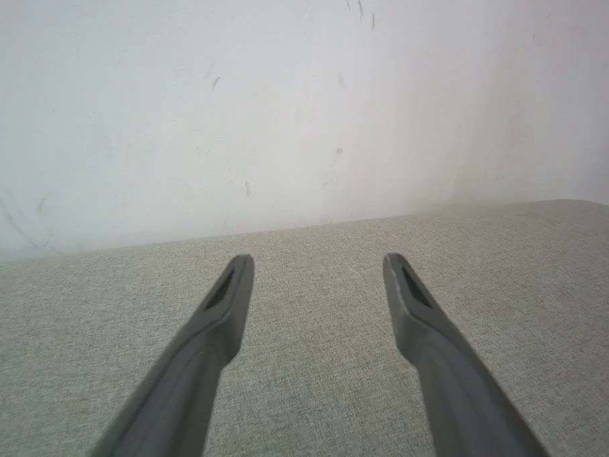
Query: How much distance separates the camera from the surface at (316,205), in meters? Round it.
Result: roughly 0.48 meters
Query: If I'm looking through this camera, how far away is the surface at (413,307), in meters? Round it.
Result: roughly 0.08 meters
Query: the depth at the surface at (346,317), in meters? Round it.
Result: roughly 0.21 meters
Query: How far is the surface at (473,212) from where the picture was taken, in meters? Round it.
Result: roughly 0.37 meters
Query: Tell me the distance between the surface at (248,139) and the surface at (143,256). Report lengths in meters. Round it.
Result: roughly 0.19 meters
